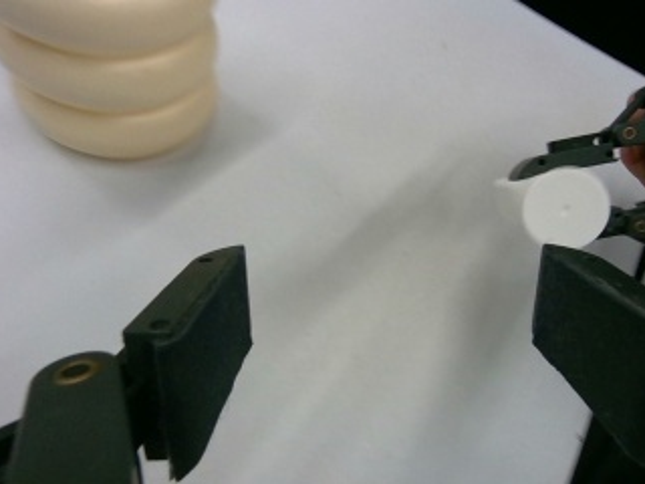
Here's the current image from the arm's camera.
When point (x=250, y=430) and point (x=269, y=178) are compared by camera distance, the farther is point (x=269, y=178).
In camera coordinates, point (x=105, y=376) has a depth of 7 centimetres.
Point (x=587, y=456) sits 21 centimetres from the camera.
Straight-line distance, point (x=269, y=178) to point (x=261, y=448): 15 centimetres.
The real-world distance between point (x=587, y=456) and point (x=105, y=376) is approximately 24 centimetres.
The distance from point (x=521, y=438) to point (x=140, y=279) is 21 centimetres.
